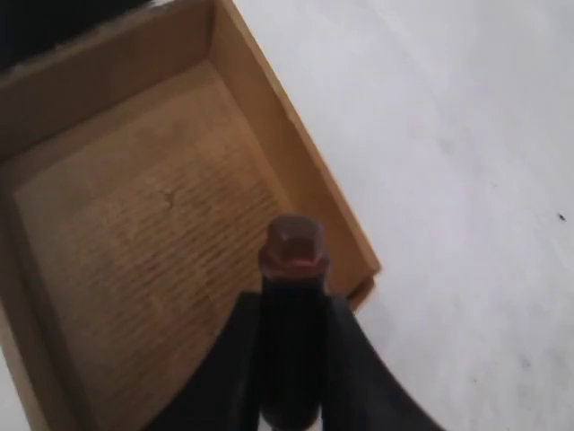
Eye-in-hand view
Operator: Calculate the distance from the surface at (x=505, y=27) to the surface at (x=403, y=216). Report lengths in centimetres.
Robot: approx 16.9 cm
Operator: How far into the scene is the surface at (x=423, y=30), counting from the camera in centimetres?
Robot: 28.6 cm or so.
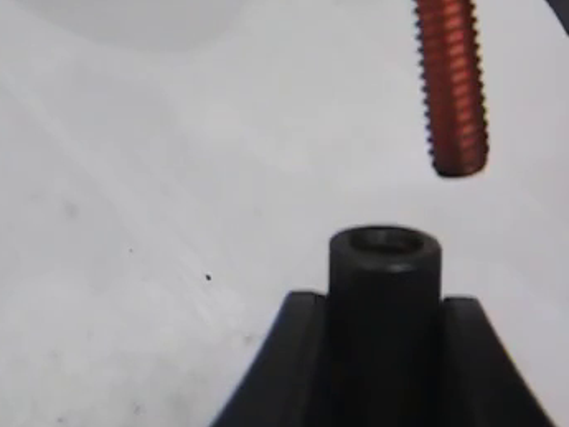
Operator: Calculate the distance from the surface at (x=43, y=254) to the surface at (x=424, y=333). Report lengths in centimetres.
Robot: approx 31.0 cm
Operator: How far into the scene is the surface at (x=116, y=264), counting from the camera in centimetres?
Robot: 39.8 cm or so.
